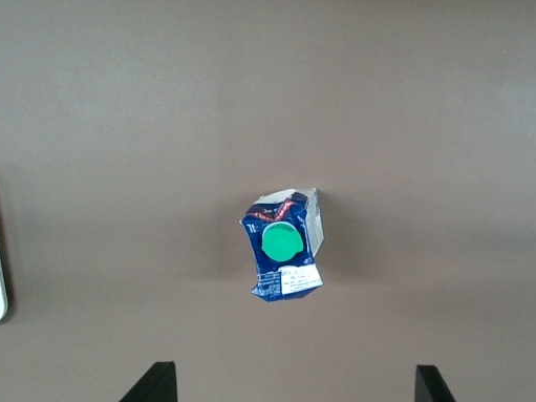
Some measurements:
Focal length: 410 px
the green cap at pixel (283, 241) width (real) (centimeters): 3
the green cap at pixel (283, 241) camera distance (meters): 0.34
